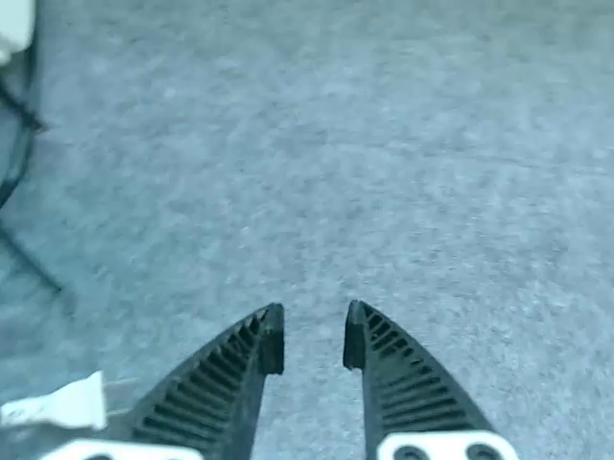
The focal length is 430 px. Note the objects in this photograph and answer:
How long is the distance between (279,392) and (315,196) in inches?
3.77

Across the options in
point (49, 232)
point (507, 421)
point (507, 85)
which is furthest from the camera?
point (507, 85)

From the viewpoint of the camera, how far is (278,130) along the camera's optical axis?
22.1 cm

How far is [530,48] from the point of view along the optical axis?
0.857ft

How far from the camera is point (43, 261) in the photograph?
191mm

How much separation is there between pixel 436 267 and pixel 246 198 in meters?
0.105

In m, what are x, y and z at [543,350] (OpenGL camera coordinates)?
(0.120, -0.064, -0.232)

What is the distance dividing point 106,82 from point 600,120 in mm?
277

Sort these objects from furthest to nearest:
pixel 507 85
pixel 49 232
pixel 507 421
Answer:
pixel 507 85 → pixel 507 421 → pixel 49 232

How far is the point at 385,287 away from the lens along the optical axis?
0.220 metres

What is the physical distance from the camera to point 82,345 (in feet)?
0.622

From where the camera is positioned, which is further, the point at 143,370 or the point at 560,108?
the point at 560,108

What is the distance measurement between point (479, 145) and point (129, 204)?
18.5cm

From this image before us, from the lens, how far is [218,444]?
0.260 feet

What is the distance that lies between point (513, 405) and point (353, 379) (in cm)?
8.7

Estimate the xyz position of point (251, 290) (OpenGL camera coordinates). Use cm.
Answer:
(-3.2, -2.9, -20.7)

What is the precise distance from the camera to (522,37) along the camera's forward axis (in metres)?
0.261

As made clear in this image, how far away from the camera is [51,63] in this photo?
8.07 inches

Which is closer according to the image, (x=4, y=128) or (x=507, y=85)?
(x=4, y=128)

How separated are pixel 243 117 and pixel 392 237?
0.098 meters

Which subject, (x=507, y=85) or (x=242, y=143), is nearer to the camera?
(x=242, y=143)

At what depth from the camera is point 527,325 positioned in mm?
232

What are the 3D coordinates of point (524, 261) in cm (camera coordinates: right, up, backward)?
(11.2, -1.7, -23.7)
